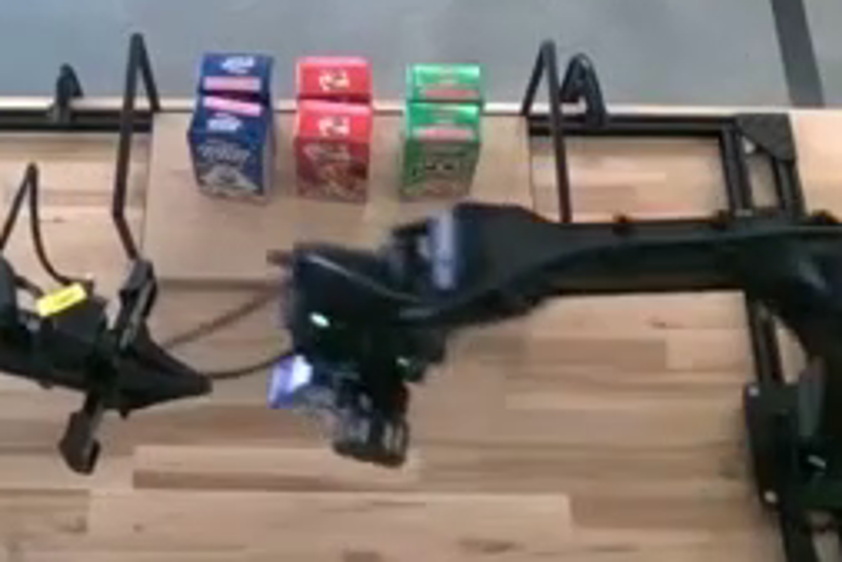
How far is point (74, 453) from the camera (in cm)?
82.5
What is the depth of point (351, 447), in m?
0.793
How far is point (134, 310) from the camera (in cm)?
91.3
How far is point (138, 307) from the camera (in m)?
0.915
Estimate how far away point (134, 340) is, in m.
0.872
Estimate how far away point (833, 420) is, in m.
0.888
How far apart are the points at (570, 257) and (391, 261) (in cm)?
12.1
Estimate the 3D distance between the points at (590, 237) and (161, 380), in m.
0.377
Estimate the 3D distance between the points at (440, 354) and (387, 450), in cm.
8.3
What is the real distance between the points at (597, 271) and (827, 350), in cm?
17.5
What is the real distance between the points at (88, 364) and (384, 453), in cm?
25.3
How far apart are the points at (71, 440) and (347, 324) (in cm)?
25.2
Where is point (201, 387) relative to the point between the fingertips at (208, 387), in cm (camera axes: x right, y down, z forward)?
-0.5, -0.1, -0.6
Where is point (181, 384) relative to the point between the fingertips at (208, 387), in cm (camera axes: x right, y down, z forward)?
-2.1, -0.4, -0.8
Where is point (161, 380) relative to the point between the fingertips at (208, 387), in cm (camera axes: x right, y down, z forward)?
-3.7, -0.6, -1.0
